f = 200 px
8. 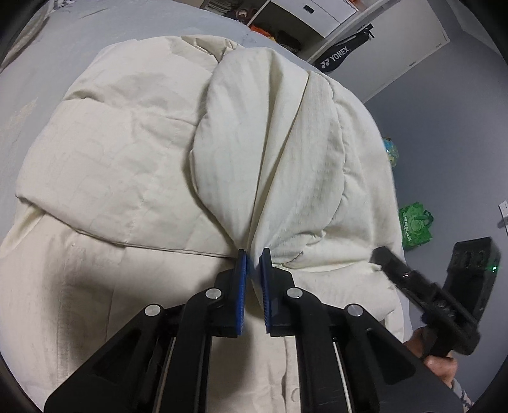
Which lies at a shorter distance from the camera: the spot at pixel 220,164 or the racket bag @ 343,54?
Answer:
The spot at pixel 220,164.
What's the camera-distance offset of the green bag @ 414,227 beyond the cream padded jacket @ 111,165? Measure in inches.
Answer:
36.3 inches.
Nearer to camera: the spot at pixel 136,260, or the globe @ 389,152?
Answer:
The spot at pixel 136,260.
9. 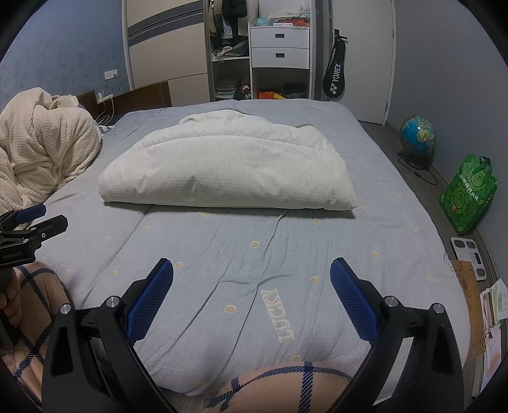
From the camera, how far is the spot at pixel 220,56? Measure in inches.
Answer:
54.1 inches.
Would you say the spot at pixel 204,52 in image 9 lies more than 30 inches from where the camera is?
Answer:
Yep.
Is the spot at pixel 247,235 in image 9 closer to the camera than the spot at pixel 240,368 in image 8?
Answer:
Nope.
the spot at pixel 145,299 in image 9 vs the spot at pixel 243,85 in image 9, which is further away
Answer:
The spot at pixel 243,85 in image 9.
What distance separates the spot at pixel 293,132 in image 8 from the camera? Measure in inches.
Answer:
4.9 inches.
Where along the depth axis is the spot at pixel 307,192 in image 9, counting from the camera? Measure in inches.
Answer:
12.3 inches.
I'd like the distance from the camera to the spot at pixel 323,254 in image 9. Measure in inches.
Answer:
10.9 inches.
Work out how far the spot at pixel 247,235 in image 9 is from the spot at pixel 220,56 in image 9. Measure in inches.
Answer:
70.5 inches.
